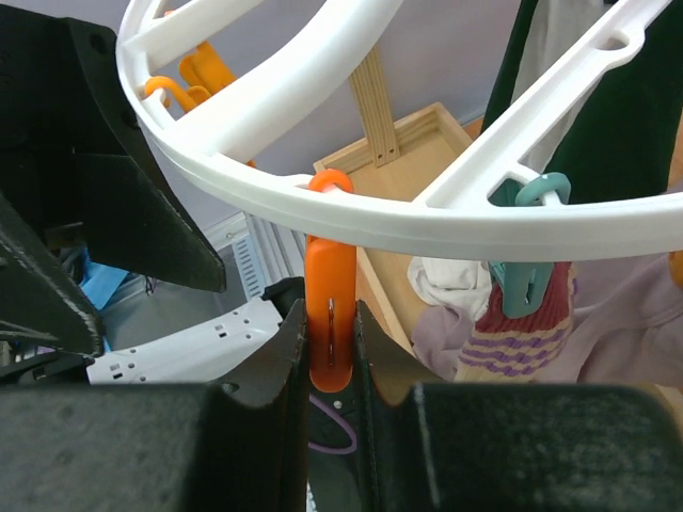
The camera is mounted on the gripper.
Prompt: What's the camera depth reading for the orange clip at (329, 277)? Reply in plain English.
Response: Looks like 0.114 m.

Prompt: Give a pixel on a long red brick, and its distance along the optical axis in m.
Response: I can't spot any long red brick.

